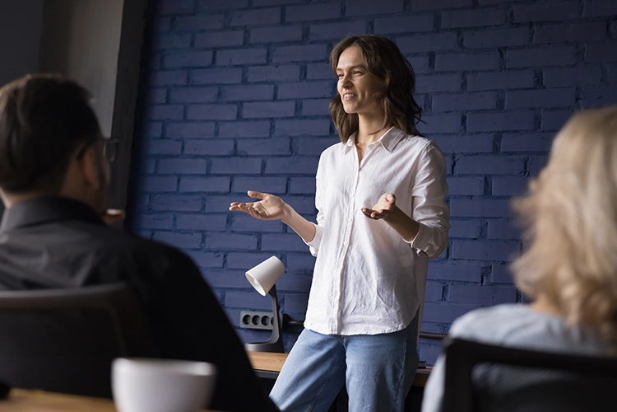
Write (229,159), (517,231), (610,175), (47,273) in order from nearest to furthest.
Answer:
1. (610,175)
2. (47,273)
3. (517,231)
4. (229,159)

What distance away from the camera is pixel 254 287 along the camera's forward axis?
275 centimetres

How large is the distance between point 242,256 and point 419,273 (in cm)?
115

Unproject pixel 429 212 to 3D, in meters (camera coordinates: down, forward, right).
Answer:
(0.02, 1.97, 0.35)

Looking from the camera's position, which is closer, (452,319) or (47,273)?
(47,273)

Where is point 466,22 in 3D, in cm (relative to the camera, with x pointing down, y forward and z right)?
(-73, 273, 63)

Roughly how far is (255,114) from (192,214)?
1.74ft

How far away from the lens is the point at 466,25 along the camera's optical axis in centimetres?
273

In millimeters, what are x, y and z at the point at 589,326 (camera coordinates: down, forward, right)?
(122, 693, 283)

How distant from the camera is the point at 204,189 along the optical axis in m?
3.10

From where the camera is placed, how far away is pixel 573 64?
255 cm

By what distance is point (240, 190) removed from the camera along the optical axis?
304cm

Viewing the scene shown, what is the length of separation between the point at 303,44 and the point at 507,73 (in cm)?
89

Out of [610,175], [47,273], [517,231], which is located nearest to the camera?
[610,175]

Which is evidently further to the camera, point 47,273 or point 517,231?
point 517,231

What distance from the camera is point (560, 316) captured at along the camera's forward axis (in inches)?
28.0

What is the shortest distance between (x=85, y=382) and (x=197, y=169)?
2.32 m

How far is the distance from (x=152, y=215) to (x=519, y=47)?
1751 millimetres

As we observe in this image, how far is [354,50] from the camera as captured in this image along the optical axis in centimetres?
218

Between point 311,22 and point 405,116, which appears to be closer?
point 405,116

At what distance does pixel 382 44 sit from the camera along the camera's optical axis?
218 cm

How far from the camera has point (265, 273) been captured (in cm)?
264

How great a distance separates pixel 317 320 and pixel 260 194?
52cm
